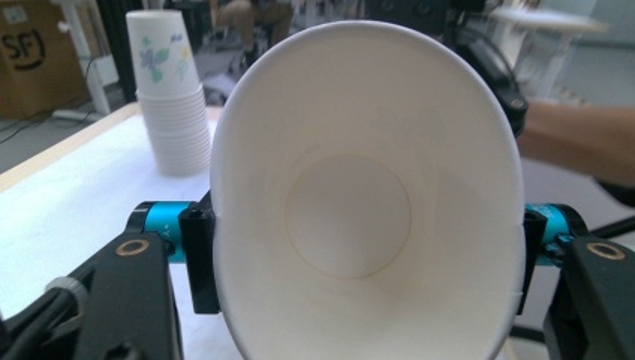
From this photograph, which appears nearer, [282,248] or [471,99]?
[471,99]

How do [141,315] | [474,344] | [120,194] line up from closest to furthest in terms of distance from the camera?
[141,315] < [474,344] < [120,194]

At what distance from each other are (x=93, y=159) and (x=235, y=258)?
45.9cm

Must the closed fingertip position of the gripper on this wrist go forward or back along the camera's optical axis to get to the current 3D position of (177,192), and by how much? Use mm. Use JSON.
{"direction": "forward", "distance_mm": 268}

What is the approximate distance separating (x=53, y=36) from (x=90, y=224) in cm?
236.3

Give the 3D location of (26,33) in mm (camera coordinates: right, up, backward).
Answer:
(-1688, 847, -1874)

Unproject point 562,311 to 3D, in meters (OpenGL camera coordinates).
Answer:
(0.052, -0.028, -0.068)

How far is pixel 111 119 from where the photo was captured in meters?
0.57

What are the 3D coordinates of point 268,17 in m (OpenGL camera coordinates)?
(-0.380, 1.266, -2.518)

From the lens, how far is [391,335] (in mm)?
90

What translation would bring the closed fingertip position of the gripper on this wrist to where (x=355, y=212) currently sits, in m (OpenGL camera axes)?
(0.004, -0.004, -0.007)

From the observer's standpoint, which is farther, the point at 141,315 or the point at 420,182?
the point at 420,182

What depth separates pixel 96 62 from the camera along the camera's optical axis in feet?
5.73

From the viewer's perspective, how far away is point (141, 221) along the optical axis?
0.269 ft

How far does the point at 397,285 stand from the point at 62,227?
356 millimetres

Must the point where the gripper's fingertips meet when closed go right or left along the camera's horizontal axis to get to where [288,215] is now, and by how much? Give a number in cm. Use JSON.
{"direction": "left", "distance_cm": 2.0}

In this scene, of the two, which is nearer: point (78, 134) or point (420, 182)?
point (420, 182)

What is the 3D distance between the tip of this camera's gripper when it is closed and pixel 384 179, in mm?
17

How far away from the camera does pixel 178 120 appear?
1.208 feet

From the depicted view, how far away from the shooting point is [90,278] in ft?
0.21

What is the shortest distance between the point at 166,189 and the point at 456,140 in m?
0.37

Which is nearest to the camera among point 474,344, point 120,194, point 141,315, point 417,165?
point 141,315

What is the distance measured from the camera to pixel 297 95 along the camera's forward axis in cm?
8.9

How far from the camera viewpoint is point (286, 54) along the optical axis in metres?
0.08

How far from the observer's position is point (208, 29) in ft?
8.36

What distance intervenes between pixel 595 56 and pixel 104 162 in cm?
461.8

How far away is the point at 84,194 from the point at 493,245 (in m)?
0.43
